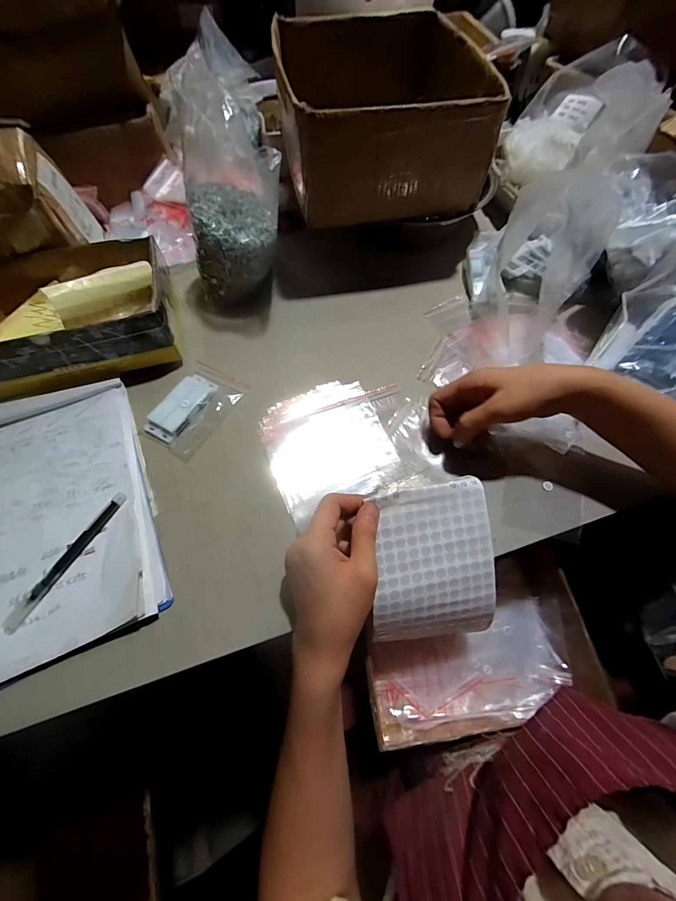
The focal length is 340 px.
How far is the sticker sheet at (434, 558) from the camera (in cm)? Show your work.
Edge pixels: (436, 484), (435, 636)
Real span ≈ 15.0 cm
Span in pixels = sqrt((436 - 435)^2 + (636 - 484)^2) = 152 px
Distance = focal length * real span / span in pixels = 340 * 15.0 / 152 = 33.6 cm
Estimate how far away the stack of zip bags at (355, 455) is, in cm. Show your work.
Edge pixels: (270, 470), (419, 408)
Real span ≈ 18.4 cm
Span in pixels = sqrt((419 - 270)^2 + (470 - 408)^2) = 161 px
Distance = focal length * real span / span in pixels = 340 * 18.4 / 161 = 38.9 cm
